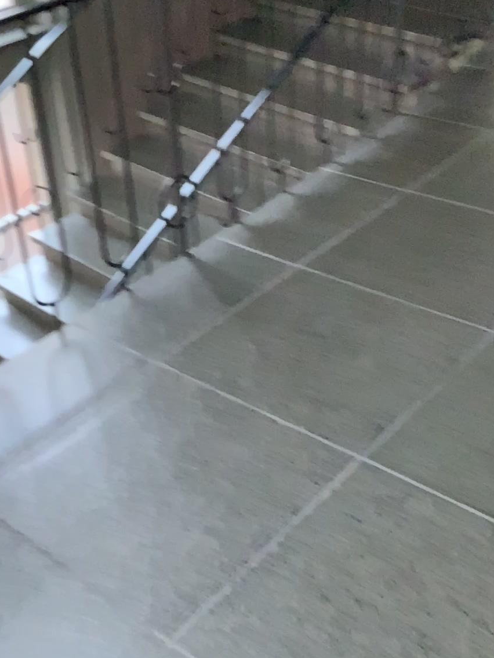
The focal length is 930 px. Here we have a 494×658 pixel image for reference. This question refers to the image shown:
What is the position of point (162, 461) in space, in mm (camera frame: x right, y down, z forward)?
(-210, 326, 2276)

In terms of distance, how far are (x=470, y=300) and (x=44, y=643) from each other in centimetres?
163

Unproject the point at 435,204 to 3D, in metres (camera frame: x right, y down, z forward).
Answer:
(0.68, -0.45, 3.39)

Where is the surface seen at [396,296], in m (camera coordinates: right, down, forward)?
(0.46, -0.10, 2.87)

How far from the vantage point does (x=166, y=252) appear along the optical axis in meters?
3.14

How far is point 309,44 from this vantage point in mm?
3343

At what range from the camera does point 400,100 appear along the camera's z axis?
409 cm

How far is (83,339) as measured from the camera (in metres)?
2.75

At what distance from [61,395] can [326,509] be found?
0.83 meters

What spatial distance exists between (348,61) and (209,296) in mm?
1269

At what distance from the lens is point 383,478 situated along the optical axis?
2.19 meters

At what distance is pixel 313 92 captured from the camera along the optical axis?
11.4 ft

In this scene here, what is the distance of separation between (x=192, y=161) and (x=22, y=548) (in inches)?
56.7

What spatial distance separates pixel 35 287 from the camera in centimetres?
267

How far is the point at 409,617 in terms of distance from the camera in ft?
6.05

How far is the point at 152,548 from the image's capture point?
203cm

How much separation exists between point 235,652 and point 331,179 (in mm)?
2195

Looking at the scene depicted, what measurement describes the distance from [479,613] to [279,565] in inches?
16.3
